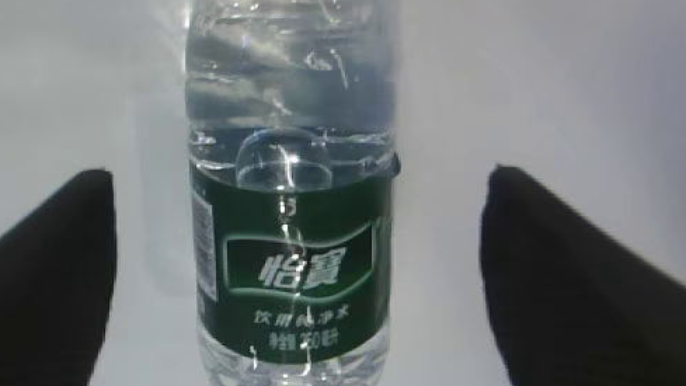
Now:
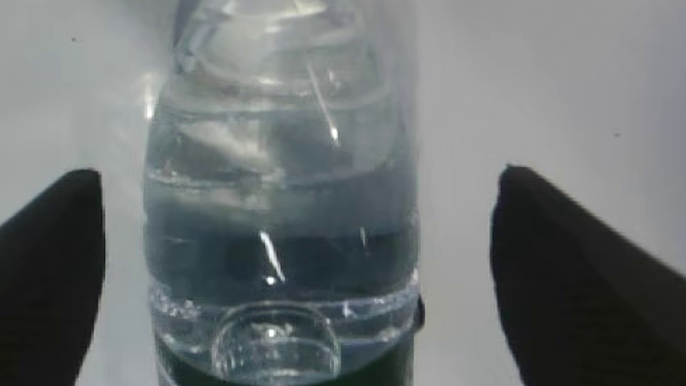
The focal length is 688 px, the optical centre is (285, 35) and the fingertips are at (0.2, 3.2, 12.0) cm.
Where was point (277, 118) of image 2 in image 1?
[287, 0]
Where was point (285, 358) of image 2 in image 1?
[291, 173]
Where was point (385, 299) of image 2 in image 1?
[367, 137]
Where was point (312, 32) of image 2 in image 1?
out of view
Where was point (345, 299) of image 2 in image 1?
[337, 133]
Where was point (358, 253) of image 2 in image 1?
[346, 97]
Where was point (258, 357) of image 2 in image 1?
[270, 171]
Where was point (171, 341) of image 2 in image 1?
[204, 165]
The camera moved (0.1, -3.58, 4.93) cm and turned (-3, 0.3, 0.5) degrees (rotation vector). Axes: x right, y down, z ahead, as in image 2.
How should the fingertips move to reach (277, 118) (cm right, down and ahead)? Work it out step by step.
In image 1: (287, 0)
Lens distortion: small
Corrected for the turn = (287, 0) rotated by (3, -0.3, -0.5) degrees = (283, -36)
Disparity in y = -36 − 118 = -154 px
Pixels from centre = -36 − 35 = -71 px
Depth = (focal length × move down − pixels from centre × move ahead) ÷ disparity = (688 × (-3.58) − (-71) × 4.93) ÷ (-154) = (-2463.04 − (-350.03)) ÷ (-154) = -2113.01 ÷ (-154) = 13.7 cm
Right of the camera = (x − centre x) × depth ÷ focal length = (277 − 285) × 13.7 ÷ 688 = -0.2 cm
Down from the camera = (y − centre y) × depth ÷ focal length = (118 − 35) × 13.7 ÷ 688 = 1.7 cm
Offset = (right, down, depth) − fingertips = (-0.2, 1.7, 13.7) − (0.2, 3.2, 12.0) = (-0.4, -1.5, 1.7) cm
Is that point where the fingertips would close? no
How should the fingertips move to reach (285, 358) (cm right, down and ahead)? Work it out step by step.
In image 1: (291, 173)
Lens distortion: small
Corrected for the turn = (291, 173) rotated by (3, -0.3, -0.5) degrees = (288, 136)
Disparity in y = 136 − 358 = -222 px
Pixels from centre = 136 − 35 = 101 px
Depth = (focal length × move down − pixels from centre × move ahead) ÷ disparity = (688 × (-3.58) − 101 × 4.93) ÷ (-222) = (-2463.04 − 497.93) ÷ (-222) = -2960.97 ÷ (-222) = 13.3 cm
Right of the camera = (x − centre x) × depth ÷ focal length = (285 − 285) × 13.3 ÷ 688 = 0.0 cm
Down from the camera = (y − centre y) × depth ÷ focal length = (358 − 35) × 13.3 ÷ 688 = 6.2 cm
Offset = (right, down, depth) − fingertips = (0.0, 6.2, 13.3) − (0.2, 3.2, 12.0) = (-0.2, 3.0, 1.3) cm
Is that point where the fingertips would close? no
